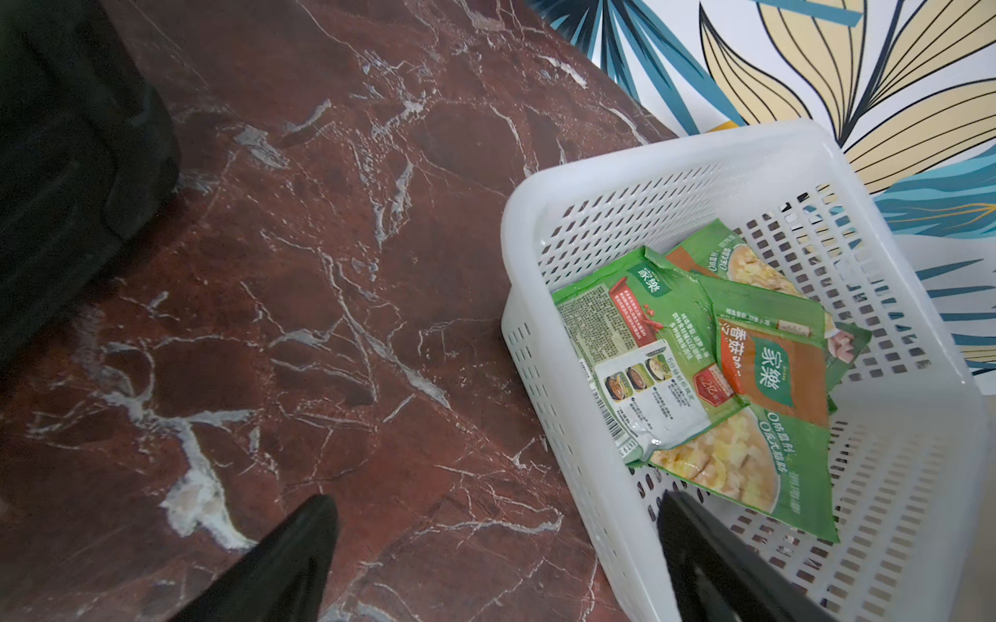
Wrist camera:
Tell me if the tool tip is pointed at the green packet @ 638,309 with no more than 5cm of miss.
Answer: No
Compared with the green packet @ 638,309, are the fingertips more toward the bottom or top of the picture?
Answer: Bottom
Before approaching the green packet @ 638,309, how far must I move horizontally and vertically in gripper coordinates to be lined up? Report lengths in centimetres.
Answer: 10cm right and 3cm down
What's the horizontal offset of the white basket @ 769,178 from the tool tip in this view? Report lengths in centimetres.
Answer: 24cm right
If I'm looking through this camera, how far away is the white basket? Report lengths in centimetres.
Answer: 31cm
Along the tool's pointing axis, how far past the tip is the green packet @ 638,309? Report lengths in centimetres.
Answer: 16cm
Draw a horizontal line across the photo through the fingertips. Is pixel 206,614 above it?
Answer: No
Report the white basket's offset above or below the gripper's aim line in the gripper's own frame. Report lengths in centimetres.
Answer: 5cm up
